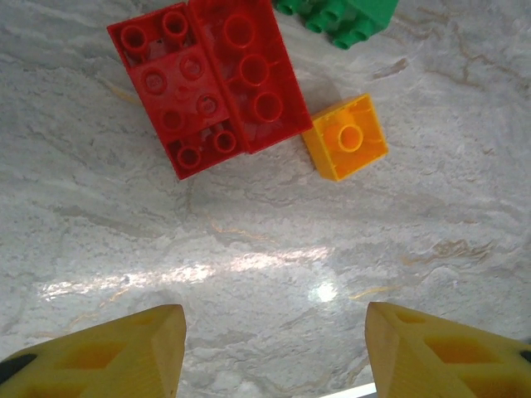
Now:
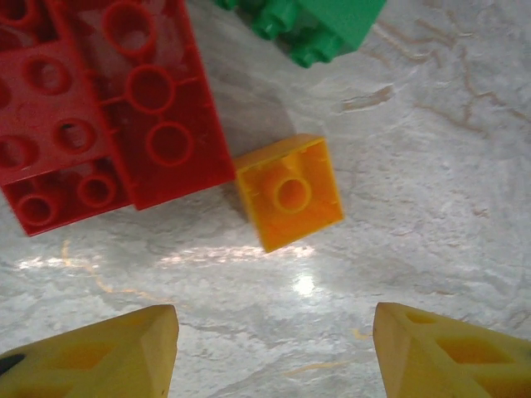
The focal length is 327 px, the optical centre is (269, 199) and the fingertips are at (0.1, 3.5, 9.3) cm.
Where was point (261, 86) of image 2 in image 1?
[315, 67]
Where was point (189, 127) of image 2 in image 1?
[279, 94]
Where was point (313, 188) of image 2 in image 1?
[364, 132]
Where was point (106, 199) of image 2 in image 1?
[231, 147]
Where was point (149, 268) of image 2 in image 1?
[247, 211]
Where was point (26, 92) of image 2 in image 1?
[181, 79]
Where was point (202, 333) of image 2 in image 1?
[288, 264]
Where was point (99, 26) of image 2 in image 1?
[221, 33]
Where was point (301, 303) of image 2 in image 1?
[359, 235]
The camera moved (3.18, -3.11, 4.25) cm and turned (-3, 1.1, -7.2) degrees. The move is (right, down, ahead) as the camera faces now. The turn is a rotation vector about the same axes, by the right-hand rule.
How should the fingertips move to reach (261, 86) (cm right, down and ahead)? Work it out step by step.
In image 1: (315, 67)
Lens distortion: small
Corrected for the turn = (315, 67) rotated by (3, -1.1, 7.2) degrees = (327, 54)
Shift in x = 327 − 261 = 66 px
Pixels from centre = 327 − 269 = 58 px
Depth = (focal length × move right − pixels from centre × move ahead) / shift = (327 × 3.18 − 58 × 4.25) / 66 = (1039.86 − 246.5) / 66 = 793.36 / 66 = 12.0 cm
Right of the camera = (x − centre x) × depth / focal length = (261 − 269) × 12.0 / 327 = -0.3 cm
Down from the camera = (y − centre y) × depth / focal length = (86 − 199) × 12.0 / 327 = -4.1 cm
Offset = (right, down, depth) − fingertips = (-0.3, -4.1, 12.0) − (0.1, 3.5, 9.3) = (-0.4, -7.6, 2.7) cm
Is that point where the fingertips would close? no
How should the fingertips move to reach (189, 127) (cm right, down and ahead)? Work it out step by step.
In image 1: (279, 94)
Lens distortion: small
Corrected for the turn = (279, 94) rotated by (3, -1.1, 7.2) degrees = (287, 77)
Shift in x = 287 − 189 = 98 px
Pixels from centre = 287 − 269 = 18 px
Depth = (focal length × move right − pixels from centre × move ahead) / shift = (327 × 3.18 − 18 × 4.25) / 98 = (1039.86 − 76.5) / 98 = 963.36 / 98 = 9.8 cm
Right of the camera = (x − centre x) × depth / focal length = (189 − 269) × 9.8 / 327 = -2.4 cm
Down from the camera = (y − centre y) × depth / focal length = (127 − 199) × 9.8 / 327 = -2.2 cm
Offset = (right, down, depth) − fingertips = (-2.4, -2.2, 9.8) − (0.1, 3.5, 9.3) = (-2.5, -5.7, 0.5) cm
Is that point where the fingertips would close? no
